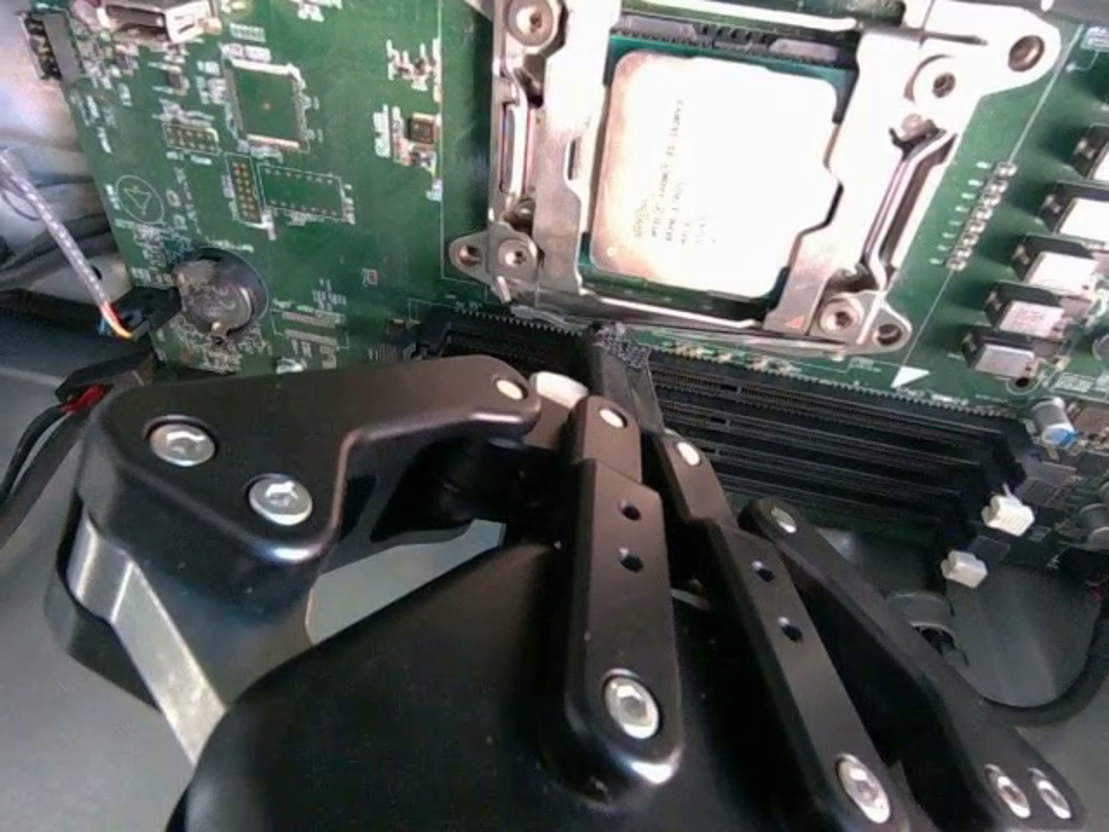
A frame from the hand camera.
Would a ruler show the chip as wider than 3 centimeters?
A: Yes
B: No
A
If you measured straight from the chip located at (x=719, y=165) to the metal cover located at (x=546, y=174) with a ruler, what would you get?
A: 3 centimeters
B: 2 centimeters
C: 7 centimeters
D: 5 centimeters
A
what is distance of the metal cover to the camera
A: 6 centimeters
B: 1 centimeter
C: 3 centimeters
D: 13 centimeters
D
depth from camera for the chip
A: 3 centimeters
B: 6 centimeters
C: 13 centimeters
C
